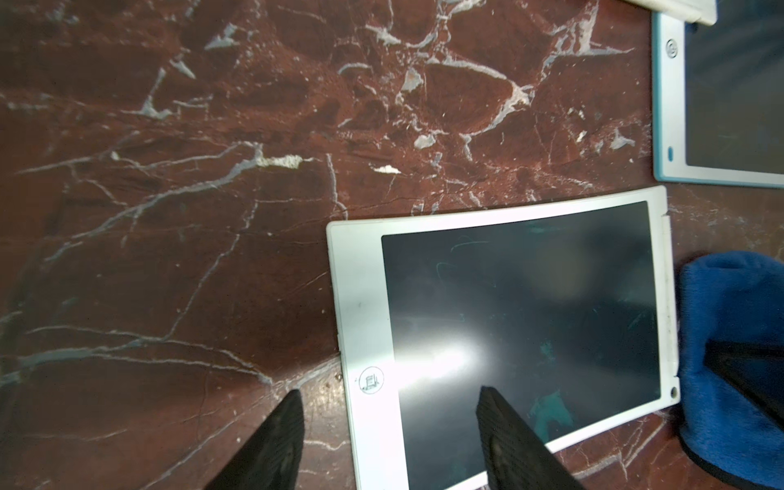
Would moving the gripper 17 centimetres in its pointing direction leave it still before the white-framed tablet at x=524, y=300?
no
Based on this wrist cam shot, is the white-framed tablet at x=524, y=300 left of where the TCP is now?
no
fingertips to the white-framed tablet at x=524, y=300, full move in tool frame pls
right 8.4 centimetres; down 2.1 centimetres; forward 7.8 centimetres
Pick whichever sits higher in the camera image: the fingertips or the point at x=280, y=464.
the fingertips
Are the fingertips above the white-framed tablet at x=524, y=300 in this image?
no
